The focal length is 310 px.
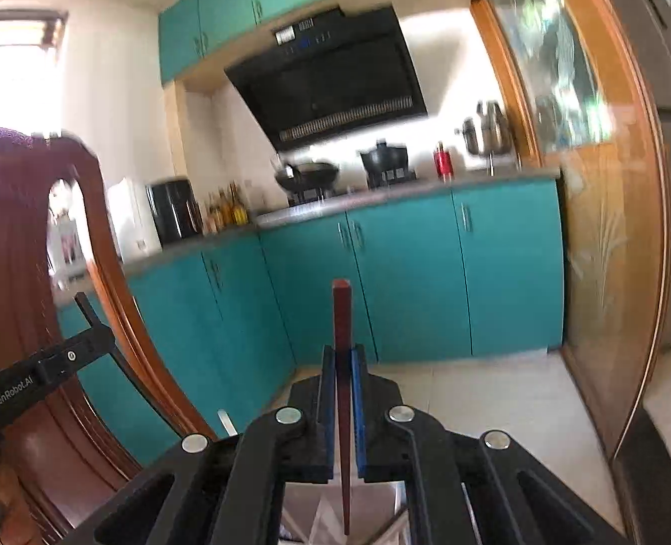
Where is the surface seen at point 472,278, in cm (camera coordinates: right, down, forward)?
(52.6, 2.1, 109.9)

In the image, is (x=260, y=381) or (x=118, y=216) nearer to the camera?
(x=118, y=216)

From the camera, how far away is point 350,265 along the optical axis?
1241 millimetres

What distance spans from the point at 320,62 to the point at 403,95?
1.423 feet

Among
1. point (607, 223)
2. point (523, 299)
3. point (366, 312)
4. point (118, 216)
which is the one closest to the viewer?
point (607, 223)

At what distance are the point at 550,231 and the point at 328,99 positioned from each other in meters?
1.19

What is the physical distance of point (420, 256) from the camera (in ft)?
3.74

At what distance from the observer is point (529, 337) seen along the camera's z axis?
1.09m

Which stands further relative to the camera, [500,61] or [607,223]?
[500,61]

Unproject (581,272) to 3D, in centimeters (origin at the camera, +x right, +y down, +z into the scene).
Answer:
(86.9, -0.4, 83.4)

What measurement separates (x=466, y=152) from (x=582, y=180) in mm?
738

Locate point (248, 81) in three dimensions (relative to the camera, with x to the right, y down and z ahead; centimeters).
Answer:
(-45.2, -97.3, 130.8)

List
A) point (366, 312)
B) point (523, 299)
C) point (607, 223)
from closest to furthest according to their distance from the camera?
1. point (607, 223)
2. point (523, 299)
3. point (366, 312)

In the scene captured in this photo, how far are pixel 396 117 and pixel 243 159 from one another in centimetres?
95.9

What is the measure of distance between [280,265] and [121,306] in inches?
41.05

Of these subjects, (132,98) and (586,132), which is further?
(132,98)

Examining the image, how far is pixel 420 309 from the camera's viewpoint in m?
1.20

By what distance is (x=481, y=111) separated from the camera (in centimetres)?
119.3

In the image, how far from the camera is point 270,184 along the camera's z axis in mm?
1759

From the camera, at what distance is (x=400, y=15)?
121.5 cm

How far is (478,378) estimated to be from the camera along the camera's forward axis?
1099mm

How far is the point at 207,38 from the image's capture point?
3.940ft

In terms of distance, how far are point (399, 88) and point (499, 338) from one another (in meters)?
1.24
